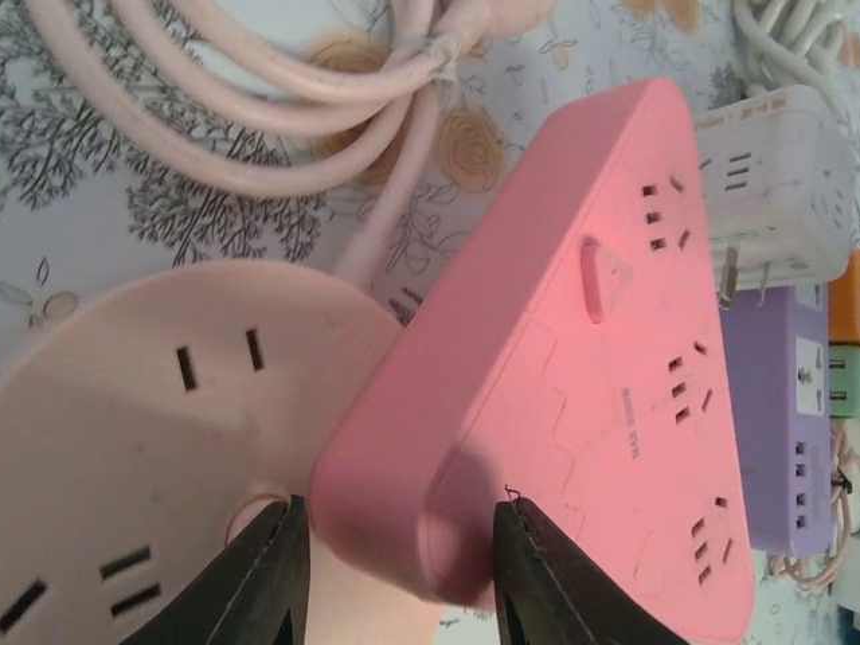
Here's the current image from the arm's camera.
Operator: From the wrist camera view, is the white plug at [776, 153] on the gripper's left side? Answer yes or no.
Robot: no
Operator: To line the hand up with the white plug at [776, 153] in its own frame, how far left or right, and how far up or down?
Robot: 5.3 in to the right / 1.5 in up
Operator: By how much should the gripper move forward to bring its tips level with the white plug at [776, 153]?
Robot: about 5.6 in
